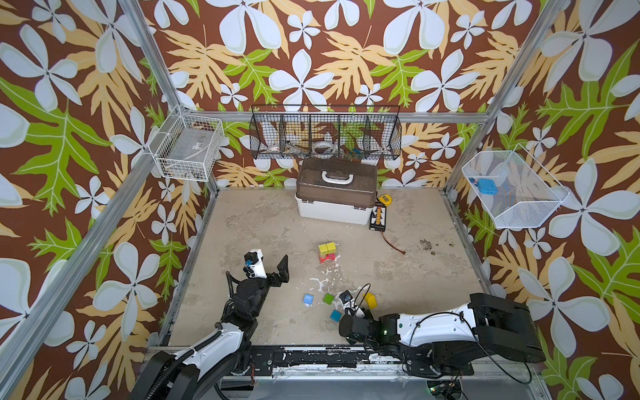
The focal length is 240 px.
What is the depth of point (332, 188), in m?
0.94
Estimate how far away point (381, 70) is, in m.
0.83
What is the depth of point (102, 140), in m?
0.61
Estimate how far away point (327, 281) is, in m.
0.92
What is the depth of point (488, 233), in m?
0.98
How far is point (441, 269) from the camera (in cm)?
96.5
